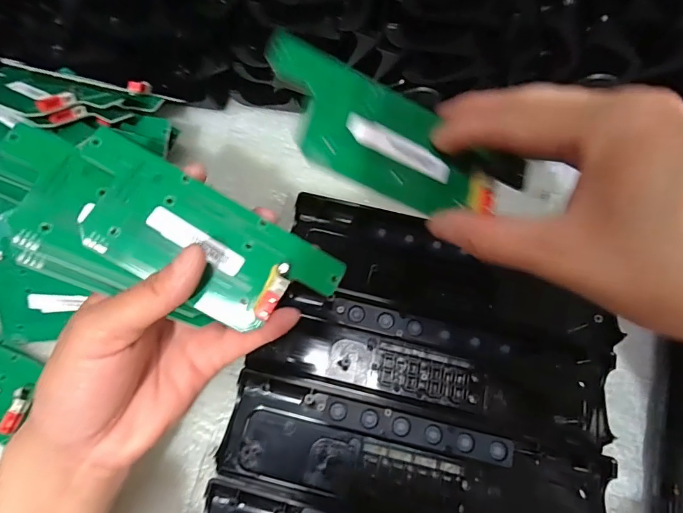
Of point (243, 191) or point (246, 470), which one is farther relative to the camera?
point (243, 191)

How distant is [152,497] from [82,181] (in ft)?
0.673

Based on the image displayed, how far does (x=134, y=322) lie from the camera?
0.599 feet

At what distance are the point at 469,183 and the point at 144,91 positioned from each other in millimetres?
272

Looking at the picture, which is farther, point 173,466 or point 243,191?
point 243,191

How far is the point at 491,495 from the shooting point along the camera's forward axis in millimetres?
281

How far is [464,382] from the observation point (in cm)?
30.3

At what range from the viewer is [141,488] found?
279 mm

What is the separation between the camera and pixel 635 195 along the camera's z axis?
5.51 inches

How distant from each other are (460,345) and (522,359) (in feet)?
0.145

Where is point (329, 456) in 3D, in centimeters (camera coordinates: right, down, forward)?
(-0.8, 13.3, 28.6)

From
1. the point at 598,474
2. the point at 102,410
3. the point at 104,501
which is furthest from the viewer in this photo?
the point at 598,474

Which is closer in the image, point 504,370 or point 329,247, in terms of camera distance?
point 504,370

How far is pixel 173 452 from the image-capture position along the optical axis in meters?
0.287

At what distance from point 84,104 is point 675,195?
13.54 inches

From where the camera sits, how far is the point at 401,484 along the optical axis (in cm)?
28.2

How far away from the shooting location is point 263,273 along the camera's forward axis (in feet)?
0.694

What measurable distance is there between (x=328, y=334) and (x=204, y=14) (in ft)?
0.826

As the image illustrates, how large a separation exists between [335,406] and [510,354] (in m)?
0.131

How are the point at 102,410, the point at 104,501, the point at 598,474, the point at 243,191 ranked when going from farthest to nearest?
the point at 243,191 > the point at 598,474 > the point at 104,501 > the point at 102,410

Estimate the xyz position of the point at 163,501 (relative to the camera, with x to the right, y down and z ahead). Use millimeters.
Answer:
(-115, 159, 278)

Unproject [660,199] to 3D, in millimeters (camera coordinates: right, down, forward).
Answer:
(101, -18, 136)

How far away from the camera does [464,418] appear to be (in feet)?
0.967
